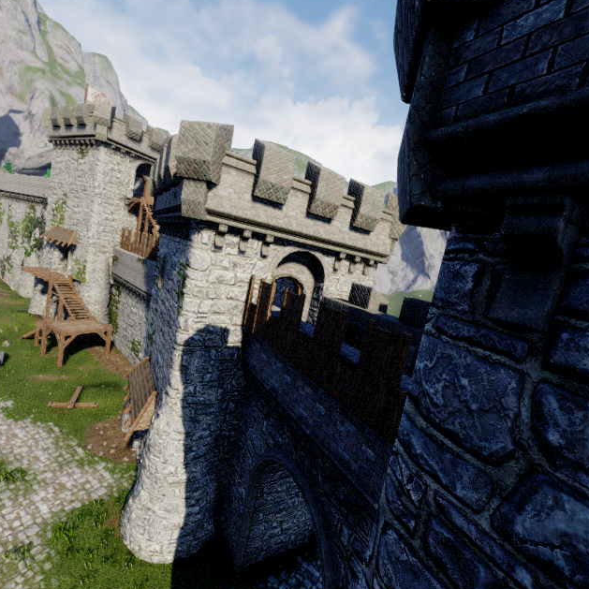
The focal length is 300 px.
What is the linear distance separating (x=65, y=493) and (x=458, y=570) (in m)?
18.8

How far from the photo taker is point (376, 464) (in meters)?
6.52

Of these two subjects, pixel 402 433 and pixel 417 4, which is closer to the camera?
pixel 417 4

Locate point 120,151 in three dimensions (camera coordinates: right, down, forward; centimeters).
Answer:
(-1760, -1452, 3024)

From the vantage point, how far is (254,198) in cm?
1161

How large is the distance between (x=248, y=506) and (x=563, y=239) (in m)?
13.8

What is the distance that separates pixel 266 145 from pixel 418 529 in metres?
11.4

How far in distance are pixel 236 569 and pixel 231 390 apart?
280 inches

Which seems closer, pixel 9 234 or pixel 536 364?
pixel 536 364

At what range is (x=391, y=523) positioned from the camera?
2.91 m

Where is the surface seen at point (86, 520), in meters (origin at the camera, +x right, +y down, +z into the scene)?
(-9.29, 10.08, 13.41)

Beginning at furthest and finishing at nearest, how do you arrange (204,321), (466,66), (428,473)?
(204,321), (428,473), (466,66)

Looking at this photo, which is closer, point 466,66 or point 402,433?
point 466,66

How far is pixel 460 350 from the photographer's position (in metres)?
2.52

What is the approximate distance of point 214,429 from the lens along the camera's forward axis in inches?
523

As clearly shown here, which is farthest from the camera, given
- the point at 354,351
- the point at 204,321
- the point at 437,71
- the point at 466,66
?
the point at 204,321

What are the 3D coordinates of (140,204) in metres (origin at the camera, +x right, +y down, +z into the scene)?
(-15.83, -9.30, 30.86)

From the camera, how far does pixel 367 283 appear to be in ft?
53.3

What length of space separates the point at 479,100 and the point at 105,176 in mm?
35547

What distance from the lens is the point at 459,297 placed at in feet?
8.45

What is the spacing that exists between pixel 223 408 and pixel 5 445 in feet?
44.6

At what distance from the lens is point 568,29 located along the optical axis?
5.63ft

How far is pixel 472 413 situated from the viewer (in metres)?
2.39
